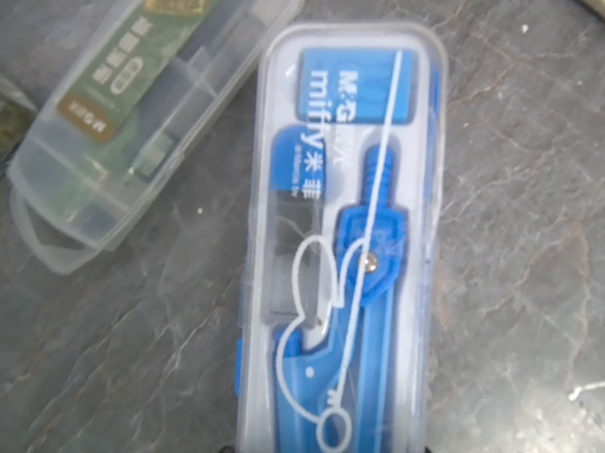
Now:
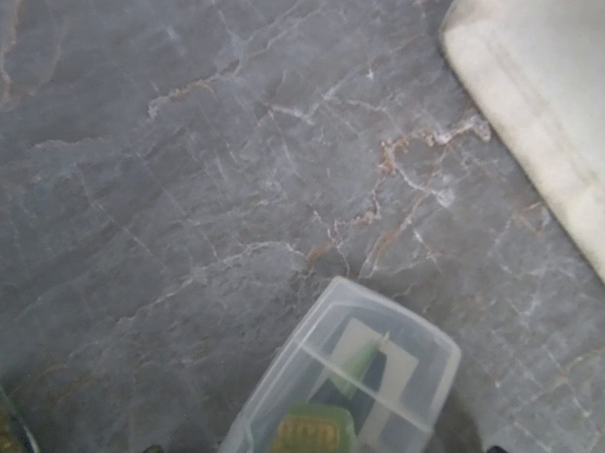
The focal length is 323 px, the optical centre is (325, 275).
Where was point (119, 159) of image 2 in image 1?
out of view
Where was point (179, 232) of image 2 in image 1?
out of view
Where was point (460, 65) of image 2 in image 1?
out of view
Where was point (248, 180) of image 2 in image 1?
out of view
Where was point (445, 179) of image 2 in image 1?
out of view
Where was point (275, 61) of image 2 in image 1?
out of view
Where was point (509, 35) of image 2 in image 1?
out of view
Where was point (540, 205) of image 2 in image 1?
out of view
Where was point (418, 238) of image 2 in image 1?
out of view
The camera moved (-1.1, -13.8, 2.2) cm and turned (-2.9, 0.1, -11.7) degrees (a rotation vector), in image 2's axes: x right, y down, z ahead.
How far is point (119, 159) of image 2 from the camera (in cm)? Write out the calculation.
In image 1: out of view, so can't triangulate
Depth ≈ 10.6 cm
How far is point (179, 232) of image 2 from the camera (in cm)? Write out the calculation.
In image 1: out of view, so can't triangulate
Depth ≈ 10.4 cm
